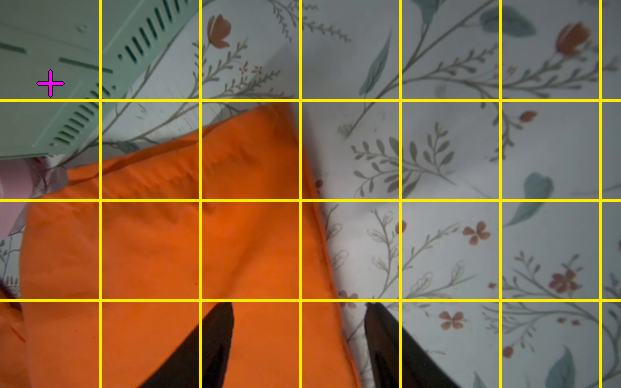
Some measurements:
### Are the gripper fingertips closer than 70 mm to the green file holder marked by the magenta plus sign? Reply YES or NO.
NO

